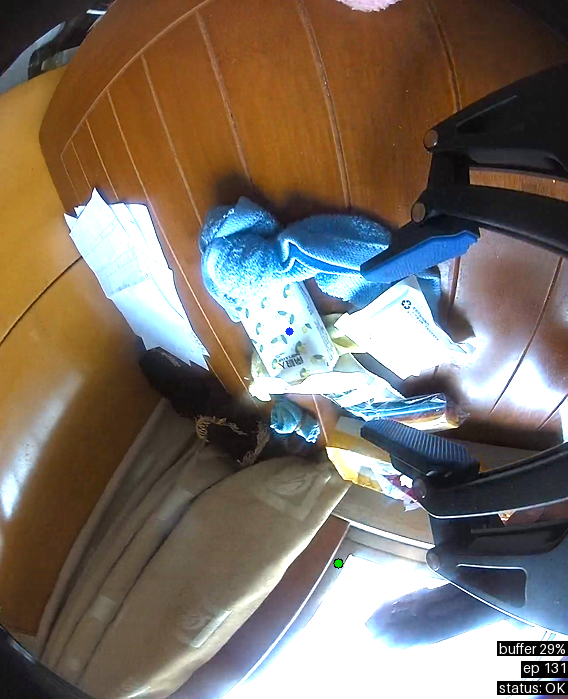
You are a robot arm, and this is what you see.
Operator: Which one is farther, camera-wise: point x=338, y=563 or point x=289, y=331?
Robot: point x=338, y=563
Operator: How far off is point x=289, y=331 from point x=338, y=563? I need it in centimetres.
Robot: about 57.6 cm
